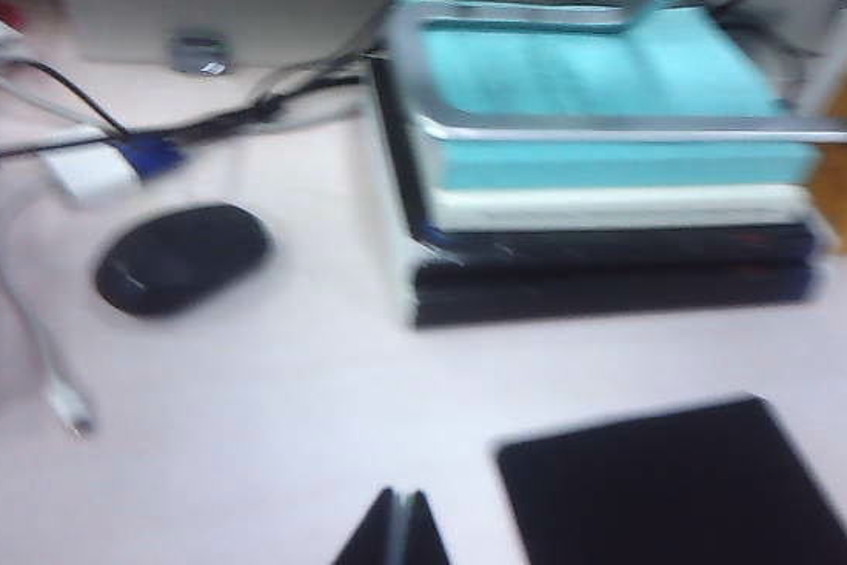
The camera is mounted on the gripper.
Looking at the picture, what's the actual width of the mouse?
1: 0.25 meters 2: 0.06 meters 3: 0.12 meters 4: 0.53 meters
2
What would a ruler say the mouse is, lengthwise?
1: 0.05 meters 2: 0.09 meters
2
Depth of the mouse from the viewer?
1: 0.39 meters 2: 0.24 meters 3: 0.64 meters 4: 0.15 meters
1
